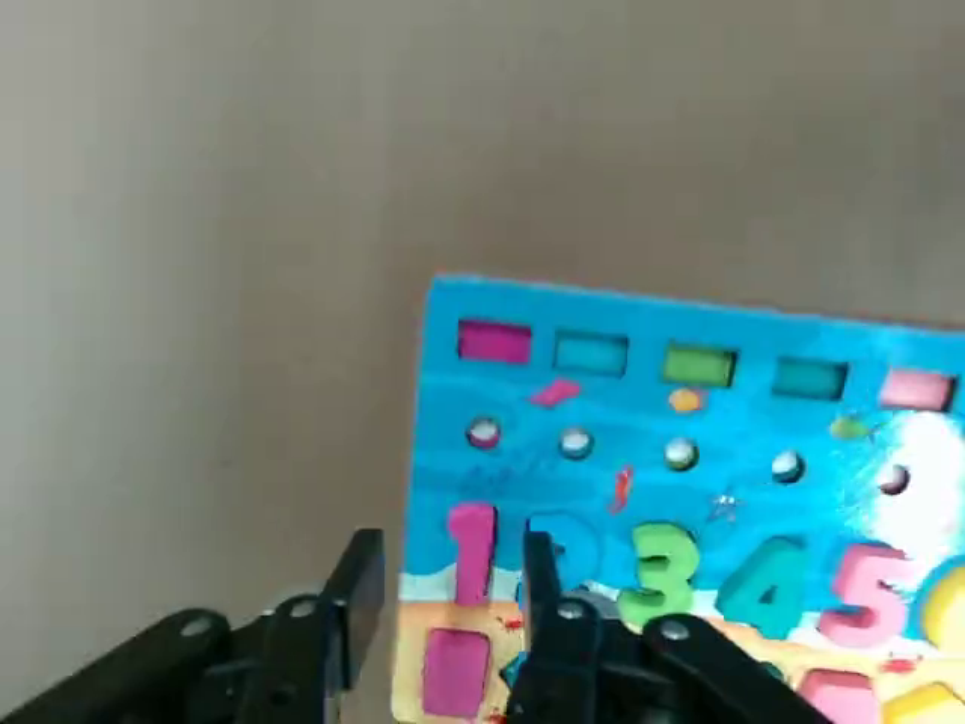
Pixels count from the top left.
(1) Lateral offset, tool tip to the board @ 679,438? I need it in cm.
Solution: 6.9cm to the right.
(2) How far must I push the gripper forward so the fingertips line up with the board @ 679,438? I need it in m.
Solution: Approx. 0.034m.
